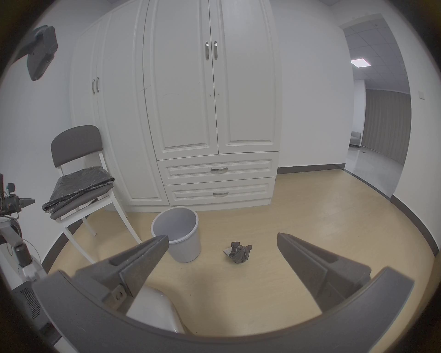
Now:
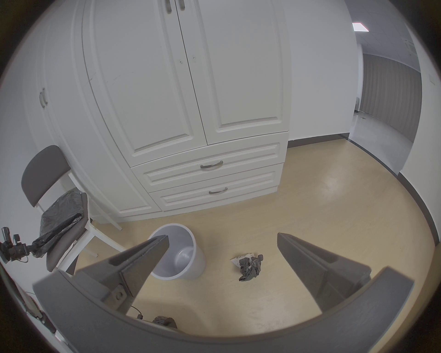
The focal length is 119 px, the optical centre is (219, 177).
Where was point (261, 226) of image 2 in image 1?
[254, 228]
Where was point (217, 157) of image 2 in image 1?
[224, 164]
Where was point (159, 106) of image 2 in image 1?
[191, 121]
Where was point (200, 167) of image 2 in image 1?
[210, 169]
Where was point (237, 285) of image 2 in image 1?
[226, 272]
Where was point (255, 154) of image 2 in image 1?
[252, 166]
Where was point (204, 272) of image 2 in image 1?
[198, 259]
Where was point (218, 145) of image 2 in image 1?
[226, 155]
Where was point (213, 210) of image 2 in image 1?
[213, 212]
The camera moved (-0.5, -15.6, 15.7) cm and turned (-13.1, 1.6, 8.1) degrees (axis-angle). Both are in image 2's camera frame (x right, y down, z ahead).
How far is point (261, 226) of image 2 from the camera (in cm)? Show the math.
Match in image 1: (254, 228)
Lens distortion: small
With the camera's turn undone = (254, 228) rotated by (13.1, -1.6, -8.1) degrees = (253, 193)
Parallax in y = 193 - 226 = -33 px
Pixels from centre = 193 - 177 = 16 px
Depth = (focal length × move down - pixels from centre × move ahead) / parallax = (119 × (-15.6) - 16 × 15.7) / (-33) = (-1856.4 - 251.2) / (-33) = -2107.6 / (-33) = 63.9 cm
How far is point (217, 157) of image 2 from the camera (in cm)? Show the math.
Match in image 1: (224, 164)
Lens distortion: small
With the camera's turn undone = (224, 164) rotated by (13.1, -1.6, -8.1) degrees = (217, 135)
Parallax in y = 135 - 157 = -22 px
Pixels from centre = 135 - 177 = -42 px
Depth = (focal length × move down - pixels from centre × move ahead) / parallax = (119 × (-15.6) - (-42) × 15.7) / (-22) = (-1856.4 - (-659.4)) / (-22) = -1197 / (-22) = 54.4 cm
